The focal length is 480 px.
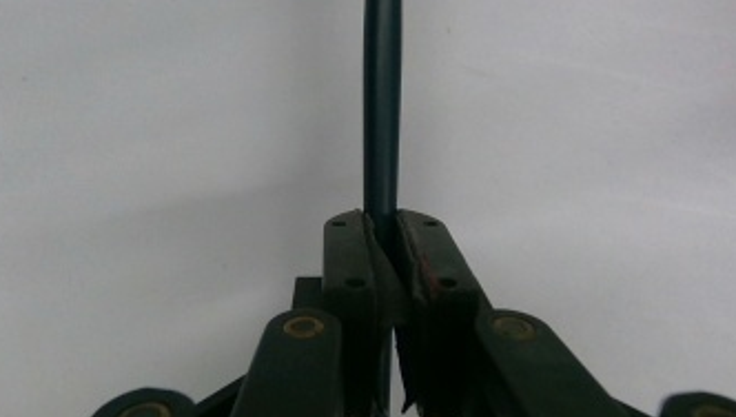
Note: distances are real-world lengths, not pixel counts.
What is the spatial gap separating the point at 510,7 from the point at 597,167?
0.05 meters

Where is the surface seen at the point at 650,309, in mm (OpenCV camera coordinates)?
(80, 29, 141)

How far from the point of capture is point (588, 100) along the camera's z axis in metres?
0.14

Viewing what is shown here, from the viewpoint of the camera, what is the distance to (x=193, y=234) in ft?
0.41

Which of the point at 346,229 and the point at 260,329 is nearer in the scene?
the point at 346,229

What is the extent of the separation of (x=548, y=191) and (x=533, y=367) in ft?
0.28

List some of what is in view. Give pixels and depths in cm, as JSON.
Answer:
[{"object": "pencil", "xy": [382, 96], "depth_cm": 8.6}]

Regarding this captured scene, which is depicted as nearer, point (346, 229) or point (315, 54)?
point (346, 229)

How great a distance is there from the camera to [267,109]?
12.9cm

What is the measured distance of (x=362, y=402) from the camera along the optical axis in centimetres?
7.3

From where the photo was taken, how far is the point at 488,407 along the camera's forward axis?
2.58 inches

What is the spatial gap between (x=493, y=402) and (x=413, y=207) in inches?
2.95

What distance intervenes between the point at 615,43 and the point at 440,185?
63 mm

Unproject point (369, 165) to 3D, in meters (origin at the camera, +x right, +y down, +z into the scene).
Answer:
(0.000, -0.008, 0.087)

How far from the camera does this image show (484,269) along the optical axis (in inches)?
5.35

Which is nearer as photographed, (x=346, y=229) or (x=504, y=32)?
(x=346, y=229)

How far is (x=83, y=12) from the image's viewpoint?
124 millimetres

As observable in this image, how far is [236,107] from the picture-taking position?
12.8cm
